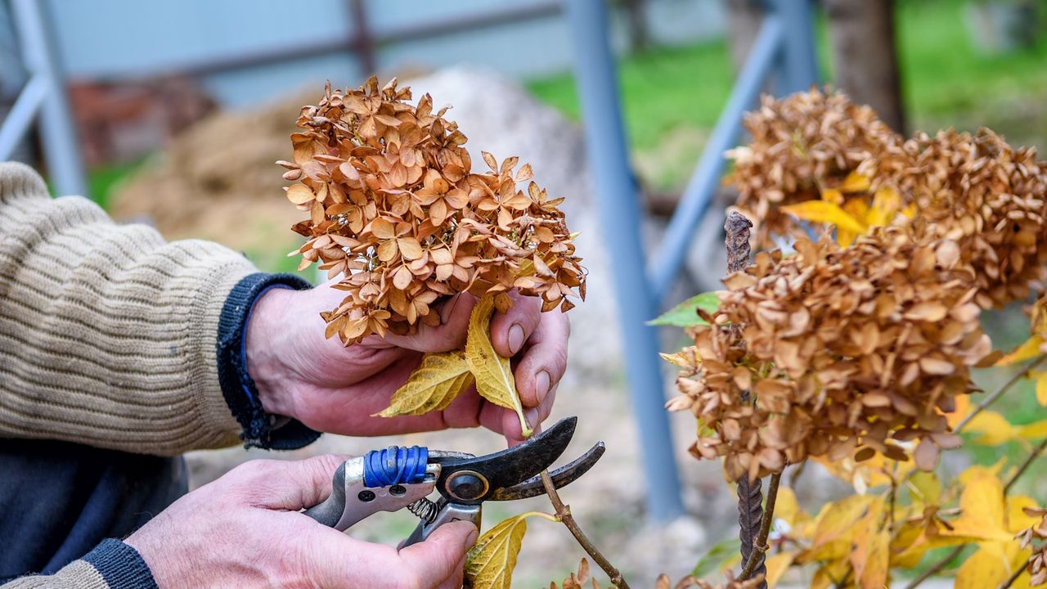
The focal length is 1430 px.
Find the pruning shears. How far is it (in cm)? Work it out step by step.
Position in the image: (447, 480)
Opposite edges: (305, 511), (602, 453)
Size in the image = √((602 - 305)² + (511 - 453)²) = 303 px
Physical size ≈ 14.3 cm
Depth = focal length · physical size / size in the image = 1430 · 14.3 / 303 = 67.5 cm
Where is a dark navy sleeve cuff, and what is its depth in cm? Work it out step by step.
Position in the image: (239, 375)
Opposite edges: (243, 279), (264, 447)
Size in the image = √((264 - 243)² + (447 - 279)²) = 169 px
Physical size ≈ 9.7 cm
Depth = focal length · physical size / size in the image = 1430 · 9.7 / 169 = 82.1 cm
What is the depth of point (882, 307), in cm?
55.1
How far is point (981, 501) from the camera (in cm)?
72.0
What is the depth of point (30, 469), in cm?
81.9
